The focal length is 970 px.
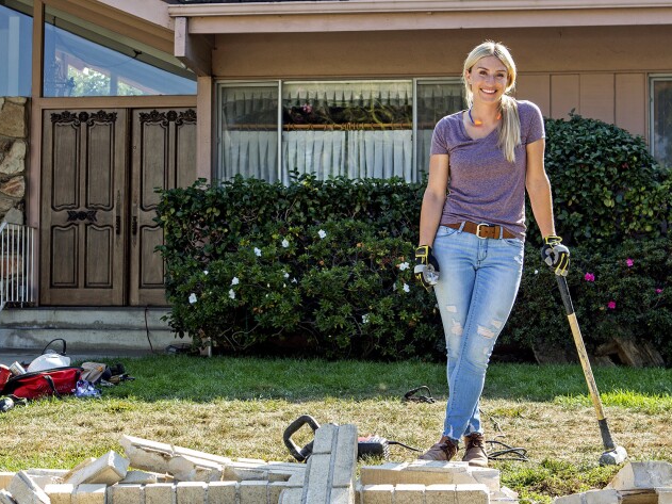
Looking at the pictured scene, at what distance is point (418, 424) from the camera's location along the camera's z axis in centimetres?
542

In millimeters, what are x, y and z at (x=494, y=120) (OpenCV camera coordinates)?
(683, -564, 4159)

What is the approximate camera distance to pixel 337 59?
33.3 feet

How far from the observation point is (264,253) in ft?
29.0

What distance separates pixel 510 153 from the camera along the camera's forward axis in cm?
409

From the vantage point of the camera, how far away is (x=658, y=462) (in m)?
3.42

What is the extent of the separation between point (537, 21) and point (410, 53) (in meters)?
1.52

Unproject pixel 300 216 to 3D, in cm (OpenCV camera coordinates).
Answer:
(-33, -33, 915)

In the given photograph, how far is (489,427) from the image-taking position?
5.35 metres

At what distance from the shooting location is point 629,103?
9.78 m

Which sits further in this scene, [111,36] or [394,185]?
[111,36]

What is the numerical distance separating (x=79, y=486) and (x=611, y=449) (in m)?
2.44

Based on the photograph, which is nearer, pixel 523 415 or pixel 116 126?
pixel 523 415

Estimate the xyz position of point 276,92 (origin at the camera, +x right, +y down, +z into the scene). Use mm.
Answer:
(-638, -1710, 10404)

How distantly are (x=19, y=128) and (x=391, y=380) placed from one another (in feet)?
19.8

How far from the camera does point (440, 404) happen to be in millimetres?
6117

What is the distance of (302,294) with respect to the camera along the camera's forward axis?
8.89 meters

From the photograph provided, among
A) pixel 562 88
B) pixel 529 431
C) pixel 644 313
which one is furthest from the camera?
pixel 562 88

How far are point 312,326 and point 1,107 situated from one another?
15.4 feet

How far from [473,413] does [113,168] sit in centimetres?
770

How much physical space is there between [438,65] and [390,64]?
498 millimetres

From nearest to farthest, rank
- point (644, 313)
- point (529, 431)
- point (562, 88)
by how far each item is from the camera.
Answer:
1. point (529, 431)
2. point (644, 313)
3. point (562, 88)

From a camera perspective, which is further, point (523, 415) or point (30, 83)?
point (30, 83)
